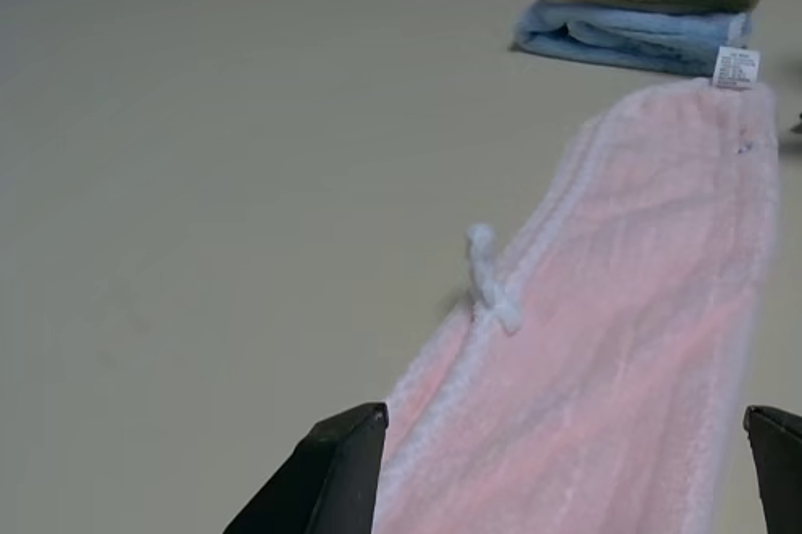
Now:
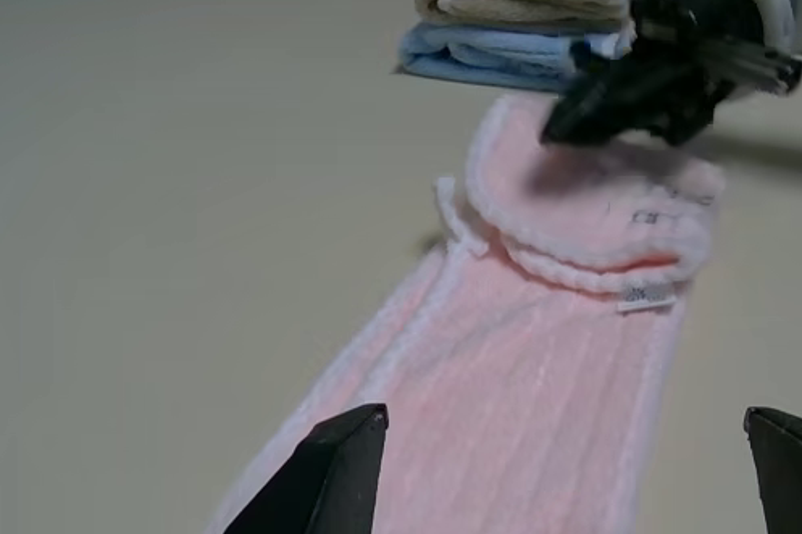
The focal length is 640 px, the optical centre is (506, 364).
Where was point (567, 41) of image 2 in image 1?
[692, 20]
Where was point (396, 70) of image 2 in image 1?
[511, 48]
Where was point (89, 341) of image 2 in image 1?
[230, 302]
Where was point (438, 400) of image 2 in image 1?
[559, 381]
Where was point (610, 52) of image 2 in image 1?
[737, 33]
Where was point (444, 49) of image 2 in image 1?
[563, 27]
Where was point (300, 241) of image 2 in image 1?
[422, 216]
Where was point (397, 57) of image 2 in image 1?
[514, 35]
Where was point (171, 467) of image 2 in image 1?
[306, 425]
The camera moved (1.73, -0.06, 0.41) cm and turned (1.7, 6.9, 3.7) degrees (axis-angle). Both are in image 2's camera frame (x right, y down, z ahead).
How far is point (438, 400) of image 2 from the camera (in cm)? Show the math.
Match in image 1: (559, 381)
Lens distortion: small
With the camera's turn undone = (559, 381) rotated by (-1.7, -6.9, -3.7) degrees = (483, 399)
Parallax in x = 483 − 438 = 45 px
Pixels from centre = 483 − 506 = -23 px
Depth = (focal length × move right − pixels from centre × move ahead) / parallax = (640 × 1.73 − (-23) × 0.41) / 45 = (1107.2 − (-9.43)) / 45 = 1116.63 / 45 = 24.8 cm
